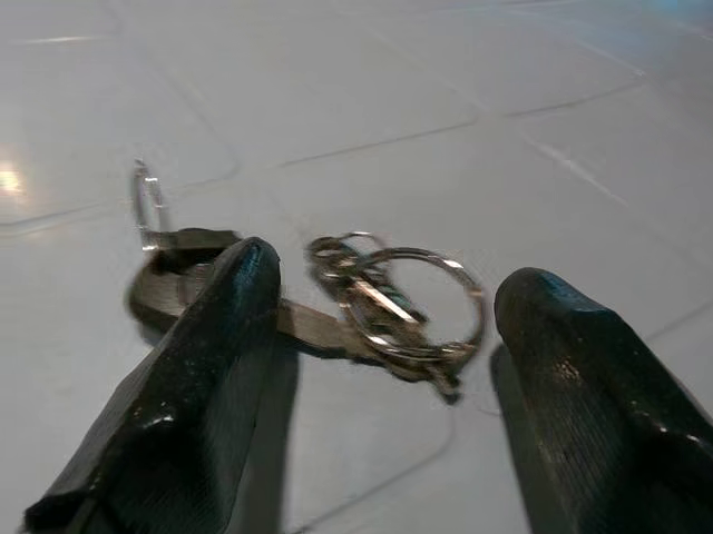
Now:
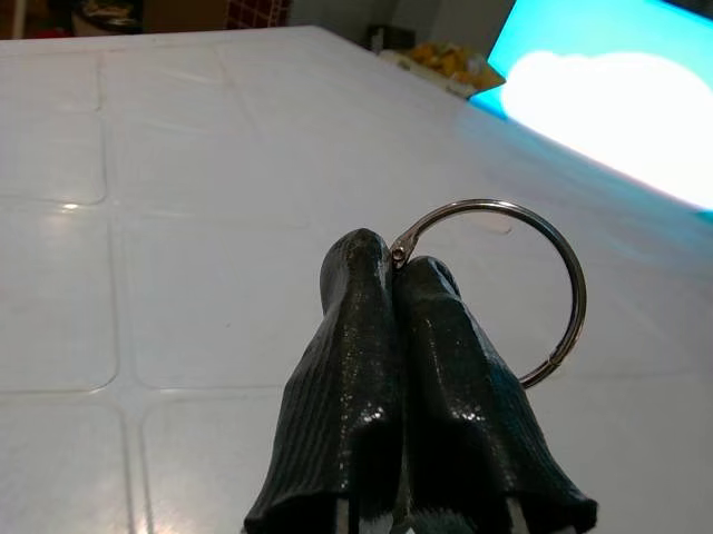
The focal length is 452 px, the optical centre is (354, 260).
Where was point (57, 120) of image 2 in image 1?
out of view
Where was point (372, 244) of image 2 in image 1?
on the gripper
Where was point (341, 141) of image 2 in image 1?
out of view
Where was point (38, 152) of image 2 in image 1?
out of view
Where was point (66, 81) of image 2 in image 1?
out of view
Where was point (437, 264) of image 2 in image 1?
on the gripper
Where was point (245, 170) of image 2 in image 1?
out of view
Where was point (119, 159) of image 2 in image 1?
out of view
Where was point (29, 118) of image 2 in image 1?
out of view
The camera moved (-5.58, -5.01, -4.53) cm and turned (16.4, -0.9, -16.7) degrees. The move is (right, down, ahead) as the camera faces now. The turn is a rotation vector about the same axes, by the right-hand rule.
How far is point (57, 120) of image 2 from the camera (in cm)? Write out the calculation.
Same point in image 1: out of view, so can't triangulate
Estimated depth ≈ 27.7 cm
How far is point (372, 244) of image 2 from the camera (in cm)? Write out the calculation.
Same point in image 1: it moves with the camera, so can't triangulate
Estimated depth ≈ 9.3 cm
